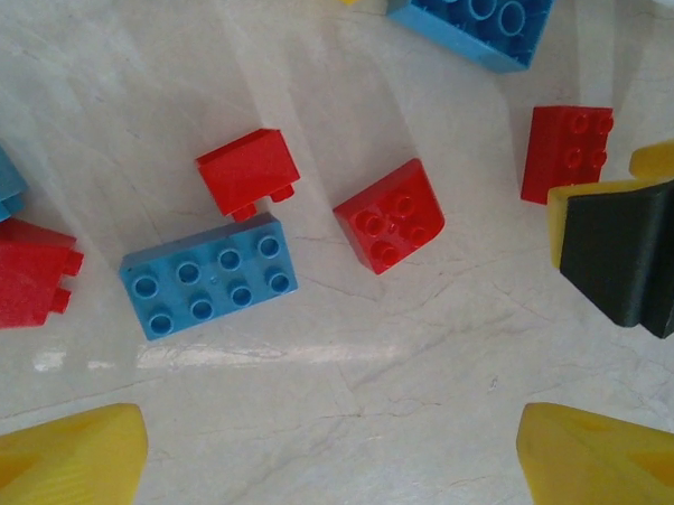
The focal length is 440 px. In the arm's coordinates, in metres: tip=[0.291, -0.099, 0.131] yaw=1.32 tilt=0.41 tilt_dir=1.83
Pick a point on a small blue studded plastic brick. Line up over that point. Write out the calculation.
Small blue studded plastic brick: at (198, 278)
Spot straight below the gripper: (249, 294)
Error right in the picture ≈ -0.019 m
Error up in the picture ≈ 0.009 m
Picture right, in the arm's axes = (cos(yaw), sin(yaw)) = (cos(1.32), sin(1.32)) = (0.248, 0.969)
Picture up, in the arm's axes = (-sin(yaw), cos(yaw)) = (-0.969, 0.248)
Move = error right * picture right + error up * picture up = -0.019 * (0.248, 0.969) + 0.009 * (-0.969, 0.248) = (-0.013, -0.016) m
Goal = tip + move = (0.291, -0.099) + (-0.013, -0.016) = (0.278, -0.115) m
Length of the move = sqrt((-0.013)^2 + (-0.016)^2) = 0.021 m
Lined up before moving (within 0.02 m)? 0.021 >= 0.02, so no
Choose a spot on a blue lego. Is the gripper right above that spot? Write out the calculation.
Blue lego: at (0, 183)
Spot straight below the gripper: (249, 294)
Error right in the picture ≈ -0.076 m
Error up in the picture ≈ 0.048 m
Picture right, in the arm's axes = (cos(yaw), sin(yaw)) = (cos(1.32), sin(1.32)) = (0.248, 0.969)
Picture up, in the arm's axes = (-sin(yaw), cos(yaw)) = (-0.969, 0.248)
Move = error right * picture right + error up * picture up = -0.076 * (0.248, 0.969) + 0.048 * (-0.969, 0.248) = (-0.065, -0.062) m
Goal = tip + move = (0.291, -0.099) + (-0.065, -0.062) = (0.226, -0.161) m
Length of the move = sqrt((-0.065)^2 + (-0.062)^2) = 0.090 m
Lined up (within 0.02 m)? 0.090 >= 0.02, so no
